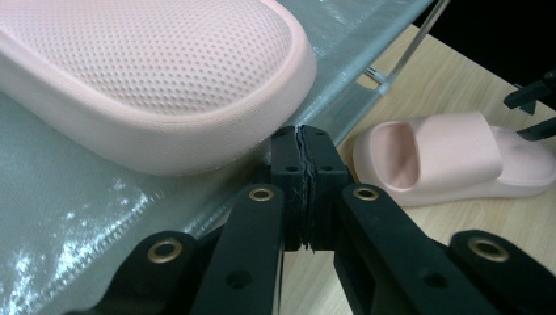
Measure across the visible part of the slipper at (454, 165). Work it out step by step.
Actual size ≈ 9.3 cm
Edges: (450, 115), (457, 198)
Size in pixels = √((457 − 450)² + (198 − 115)²) = 83 px
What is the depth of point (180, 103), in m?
0.087
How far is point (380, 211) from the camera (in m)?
0.070
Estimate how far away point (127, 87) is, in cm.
8.6
